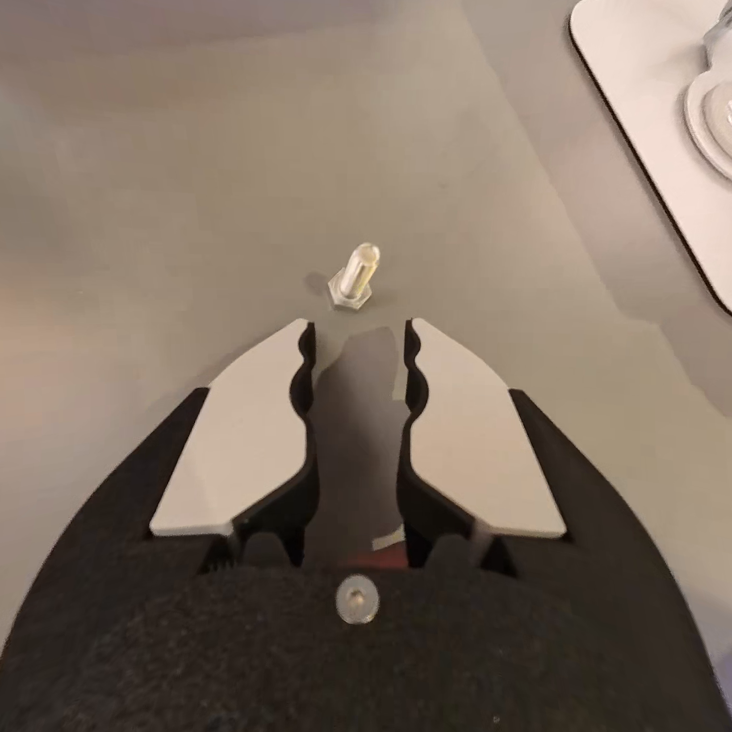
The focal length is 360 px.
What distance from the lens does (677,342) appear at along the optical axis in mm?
193

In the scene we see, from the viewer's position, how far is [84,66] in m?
0.14

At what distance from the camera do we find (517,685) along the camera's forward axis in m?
0.04

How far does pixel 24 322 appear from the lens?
124 millimetres

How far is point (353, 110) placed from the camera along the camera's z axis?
0.559ft

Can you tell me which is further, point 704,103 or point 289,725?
point 704,103

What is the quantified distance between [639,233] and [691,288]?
0.138 ft

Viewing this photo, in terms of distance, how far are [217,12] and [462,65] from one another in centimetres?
12.7

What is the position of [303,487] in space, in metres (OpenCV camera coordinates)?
(-0.012, 0.023, 0.071)

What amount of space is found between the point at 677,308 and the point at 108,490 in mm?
259

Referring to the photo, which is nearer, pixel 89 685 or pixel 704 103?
pixel 89 685

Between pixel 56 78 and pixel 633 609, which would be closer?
pixel 633 609

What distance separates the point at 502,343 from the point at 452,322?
0.086 ft

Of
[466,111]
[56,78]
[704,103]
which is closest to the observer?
[56,78]

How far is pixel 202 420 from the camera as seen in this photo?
8.3cm

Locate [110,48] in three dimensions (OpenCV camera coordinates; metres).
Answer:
(-0.110, -0.137, 0.147)

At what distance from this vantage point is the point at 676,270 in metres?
0.20

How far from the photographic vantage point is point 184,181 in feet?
0.48

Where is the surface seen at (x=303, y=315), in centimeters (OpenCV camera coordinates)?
(-2.6, -2.2, 14.8)

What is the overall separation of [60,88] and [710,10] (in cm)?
40.8

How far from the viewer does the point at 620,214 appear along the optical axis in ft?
0.65

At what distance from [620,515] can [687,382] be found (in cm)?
17.4

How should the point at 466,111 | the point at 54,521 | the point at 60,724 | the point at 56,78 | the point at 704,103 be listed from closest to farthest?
the point at 60,724 → the point at 54,521 → the point at 56,78 → the point at 466,111 → the point at 704,103
